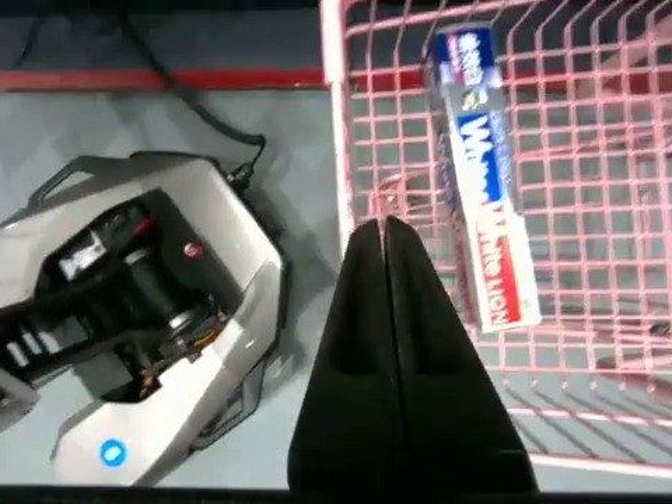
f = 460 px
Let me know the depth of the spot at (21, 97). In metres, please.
approximately 1.11 m

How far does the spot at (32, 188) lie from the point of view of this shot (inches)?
approximately 44 in

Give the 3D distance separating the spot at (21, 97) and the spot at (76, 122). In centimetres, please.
approximately 16 cm

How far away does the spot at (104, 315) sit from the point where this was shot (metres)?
approximately 0.87 m

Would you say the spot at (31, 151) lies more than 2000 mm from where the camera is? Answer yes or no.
no

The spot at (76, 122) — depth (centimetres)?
approximately 109 cm

